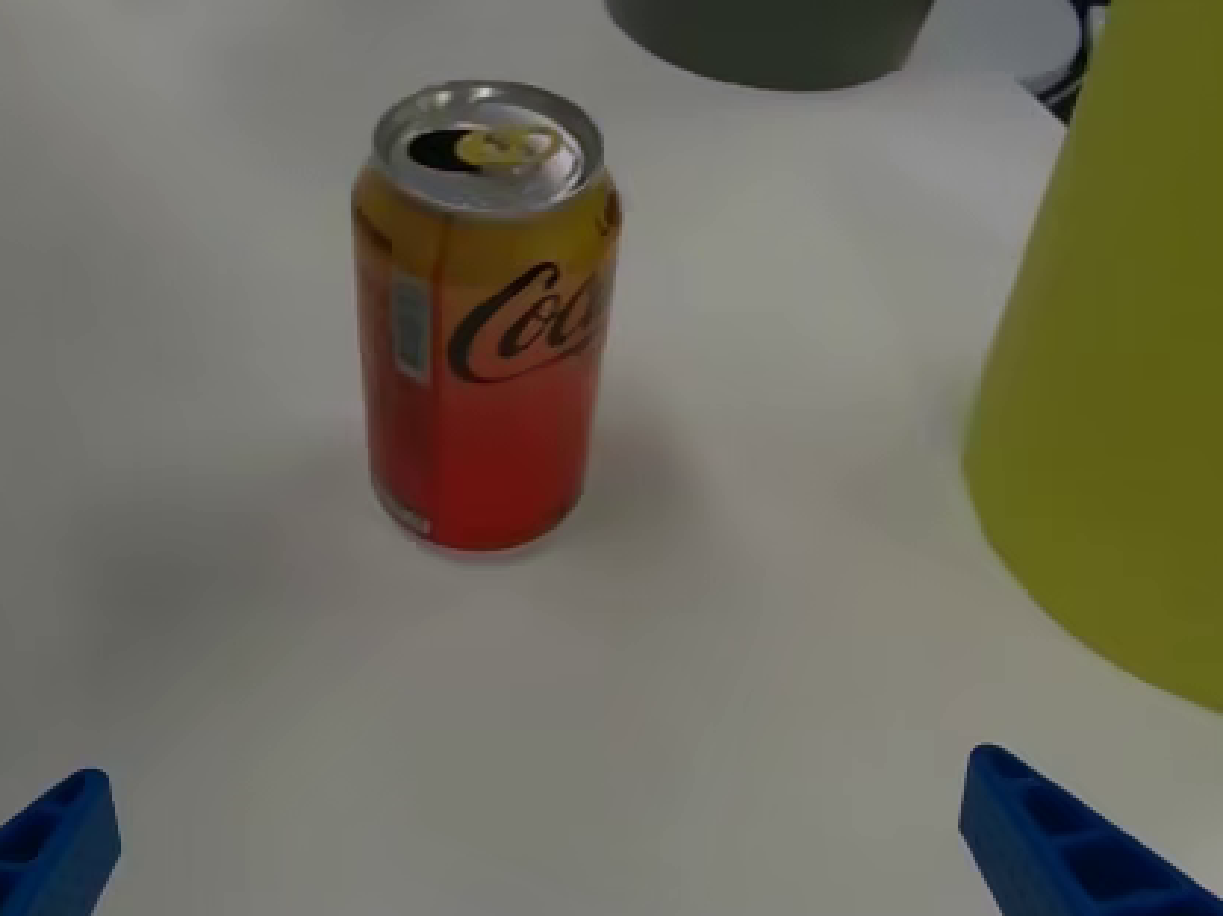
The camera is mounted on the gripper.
Let's figure out how wide the can @ (484, 254) is. [cm]
around 6.1 centimeters
How long is the can @ (484, 254), in cm?
around 12.8 centimeters
the depth at the can @ (484, 254), in cm?
around 25.7 centimeters
